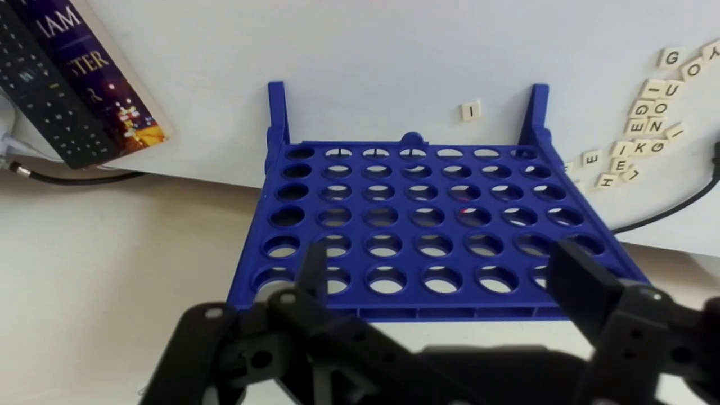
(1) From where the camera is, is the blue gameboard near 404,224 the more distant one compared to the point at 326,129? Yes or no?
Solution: no
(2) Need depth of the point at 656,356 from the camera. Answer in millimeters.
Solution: 85 mm
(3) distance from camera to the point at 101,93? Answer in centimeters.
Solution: 38 cm
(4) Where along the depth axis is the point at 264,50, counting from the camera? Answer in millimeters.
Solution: 389 mm
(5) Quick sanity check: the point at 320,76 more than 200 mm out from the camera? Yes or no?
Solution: yes
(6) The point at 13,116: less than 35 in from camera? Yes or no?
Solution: yes
